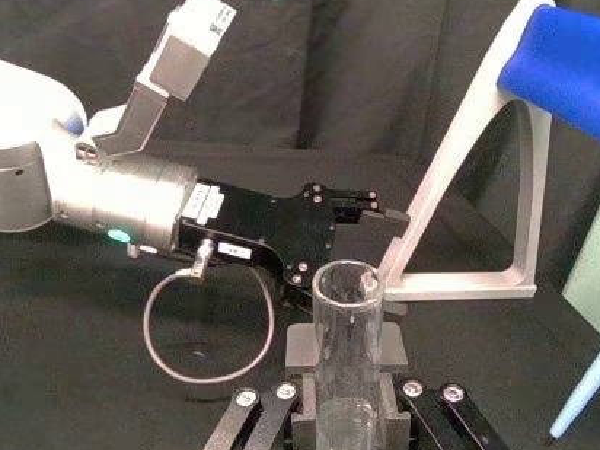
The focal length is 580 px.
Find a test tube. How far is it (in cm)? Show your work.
Location: (345, 284)
Endpoints: (318, 358), (379, 358)
Apparent span = 379 - 318 = 61 px
True span ≈ 1.5 cm
Depth = focal length × true span / apparent span = 580 × 1.5 / 61 = 14.3 cm
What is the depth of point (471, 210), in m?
0.74
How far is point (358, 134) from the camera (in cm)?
88.5
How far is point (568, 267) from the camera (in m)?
1.00
